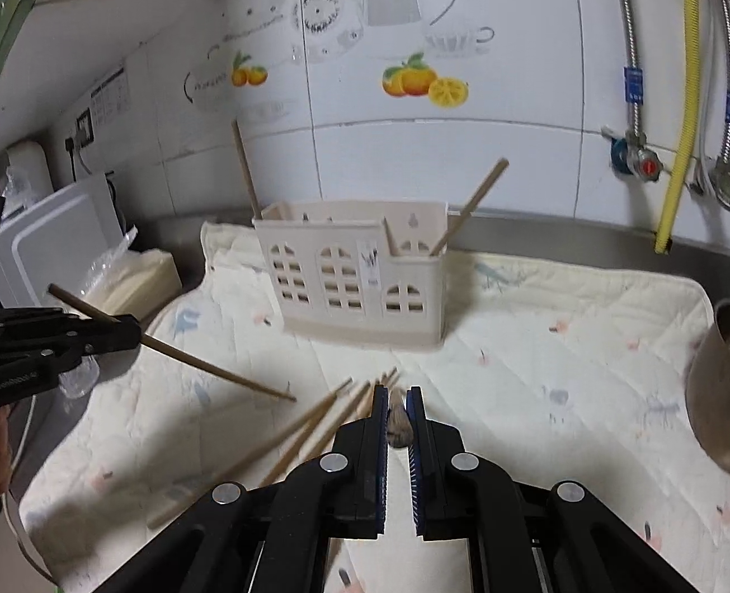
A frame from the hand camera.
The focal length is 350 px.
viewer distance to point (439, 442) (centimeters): 9
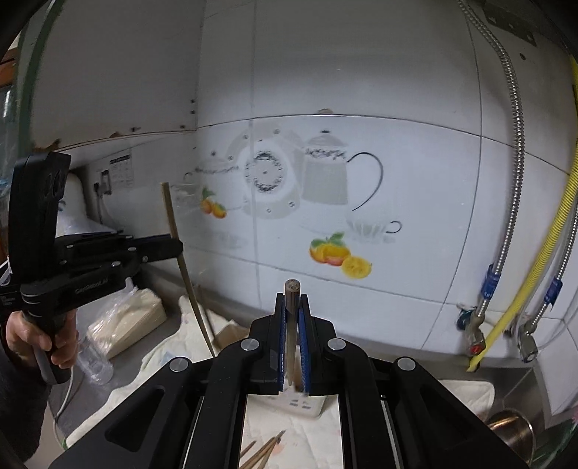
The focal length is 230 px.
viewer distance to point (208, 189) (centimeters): 40
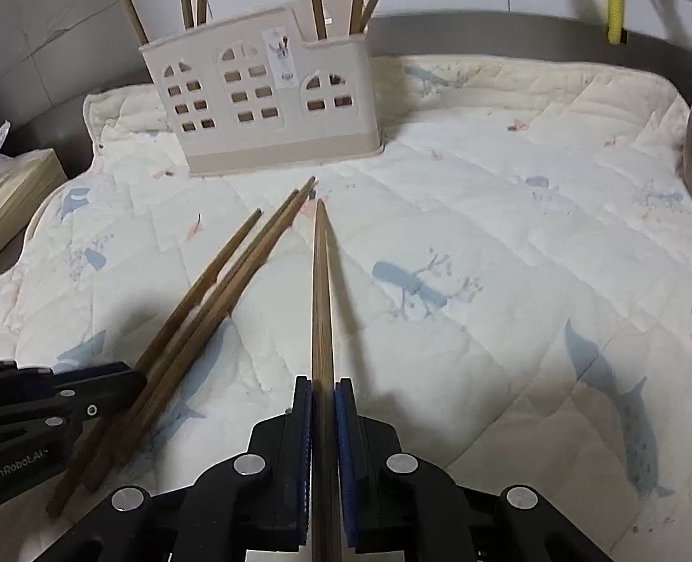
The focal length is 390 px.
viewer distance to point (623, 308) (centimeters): 17
